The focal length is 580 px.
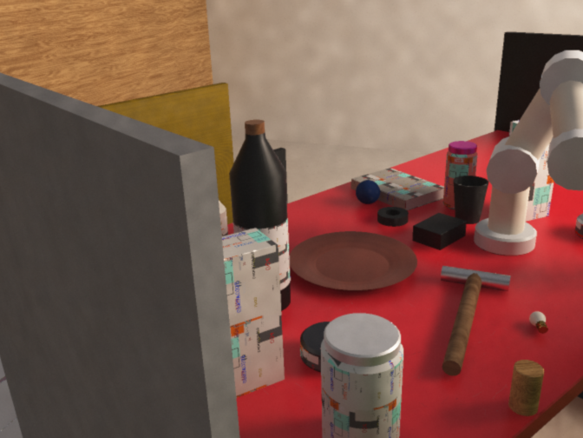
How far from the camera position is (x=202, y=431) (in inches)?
14.18

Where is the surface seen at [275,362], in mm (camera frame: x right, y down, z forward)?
(-22, 194, 784)

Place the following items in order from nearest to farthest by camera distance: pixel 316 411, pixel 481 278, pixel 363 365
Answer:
pixel 363 365, pixel 316 411, pixel 481 278

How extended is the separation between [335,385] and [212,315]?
0.340 metres

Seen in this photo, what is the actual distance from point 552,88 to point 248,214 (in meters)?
0.546

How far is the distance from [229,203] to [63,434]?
2159 mm

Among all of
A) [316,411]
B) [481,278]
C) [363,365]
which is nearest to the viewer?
[363,365]

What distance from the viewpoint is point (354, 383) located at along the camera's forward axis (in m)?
0.612

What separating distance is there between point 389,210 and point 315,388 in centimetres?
59.5

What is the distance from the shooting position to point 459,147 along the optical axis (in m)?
1.273

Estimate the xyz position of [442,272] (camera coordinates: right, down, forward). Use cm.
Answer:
(26.2, 9.3, 102.5)

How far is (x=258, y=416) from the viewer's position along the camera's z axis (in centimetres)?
73.8

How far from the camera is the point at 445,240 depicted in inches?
45.27

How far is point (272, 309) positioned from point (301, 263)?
341 mm

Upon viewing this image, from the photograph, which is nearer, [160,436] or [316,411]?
[160,436]

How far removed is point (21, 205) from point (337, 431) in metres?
0.415

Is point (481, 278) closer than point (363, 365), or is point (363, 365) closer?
point (363, 365)

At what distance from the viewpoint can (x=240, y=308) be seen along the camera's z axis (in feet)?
2.375

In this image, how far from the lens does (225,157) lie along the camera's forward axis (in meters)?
2.786

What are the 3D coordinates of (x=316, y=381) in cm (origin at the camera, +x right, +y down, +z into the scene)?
(3.4, 22.2, 79.8)

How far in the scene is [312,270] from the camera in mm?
1071

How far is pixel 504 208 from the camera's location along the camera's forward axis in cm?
110.4
